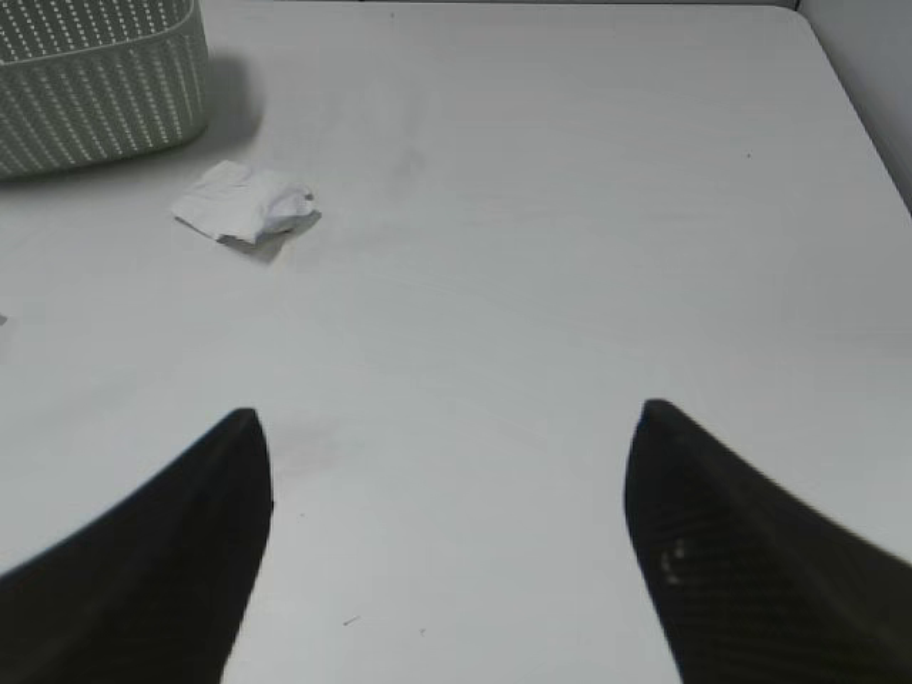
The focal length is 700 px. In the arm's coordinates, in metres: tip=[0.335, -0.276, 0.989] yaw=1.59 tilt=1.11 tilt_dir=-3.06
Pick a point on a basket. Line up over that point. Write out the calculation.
Basket: pixel (103, 77)
Going straight down, the gripper lands: below the image
Error right in the image ≈ -0.223 m
Error up in the image ≈ 0.330 m
Image right, in the arm's axes = (cos(yaw), sin(yaw)) = (cos(1.59), sin(1.59)) = (-0.019, 1.000)
Image up, in the arm's axes = (-sin(yaw), cos(yaw)) = (-1.000, -0.019)
Move = error right * image right + error up * image up = -0.223 * (-0.019, 1.000) + 0.330 * (-1.000, -0.019) = (-0.326, -0.229) m
Target = tip + move = (0.335, -0.276) + (-0.326, -0.229) = (0.009, -0.505) m
Distance to move = sqrt((-0.326)^2 + (-0.229)^2) = 0.398 m
Lined up to begin with (within 0.02 m)? 0.398 >= 0.02, so no
